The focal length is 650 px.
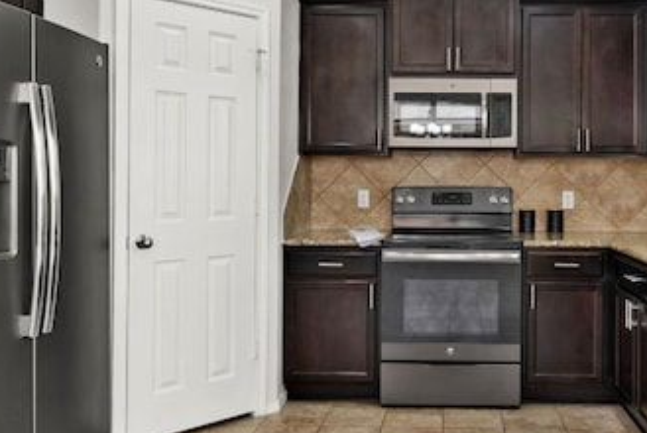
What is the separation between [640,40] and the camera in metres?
3.64

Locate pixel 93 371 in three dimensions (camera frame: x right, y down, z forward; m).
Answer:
(-0.91, 0.63, 2.90)

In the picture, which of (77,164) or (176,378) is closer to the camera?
(77,164)

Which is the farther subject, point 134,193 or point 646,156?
point 646,156

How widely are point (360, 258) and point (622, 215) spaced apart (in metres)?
1.78

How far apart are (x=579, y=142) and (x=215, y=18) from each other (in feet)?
7.11

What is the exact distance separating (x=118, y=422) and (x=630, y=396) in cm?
243

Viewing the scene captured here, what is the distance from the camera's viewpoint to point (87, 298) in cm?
286

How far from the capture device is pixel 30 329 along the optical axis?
2443 mm

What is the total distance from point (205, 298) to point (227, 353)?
32cm

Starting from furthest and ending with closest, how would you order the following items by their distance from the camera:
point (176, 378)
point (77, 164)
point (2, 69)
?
point (176, 378)
point (77, 164)
point (2, 69)

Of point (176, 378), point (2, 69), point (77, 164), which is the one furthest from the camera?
point (176, 378)

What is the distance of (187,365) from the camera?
10.9 feet

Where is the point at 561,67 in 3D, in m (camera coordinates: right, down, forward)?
(1.44, -0.90, 3.76)

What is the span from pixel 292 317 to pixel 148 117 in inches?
52.1

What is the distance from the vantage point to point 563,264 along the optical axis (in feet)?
11.3

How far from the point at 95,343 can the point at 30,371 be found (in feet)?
1.39

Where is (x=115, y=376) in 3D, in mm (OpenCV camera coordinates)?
(-894, 707, 3131)

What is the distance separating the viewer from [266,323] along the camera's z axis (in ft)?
11.6

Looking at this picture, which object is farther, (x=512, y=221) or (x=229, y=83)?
(x=512, y=221)

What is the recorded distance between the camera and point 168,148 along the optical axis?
3.21 m

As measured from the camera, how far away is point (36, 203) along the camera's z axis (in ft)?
7.92

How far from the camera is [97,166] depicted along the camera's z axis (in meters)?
2.91
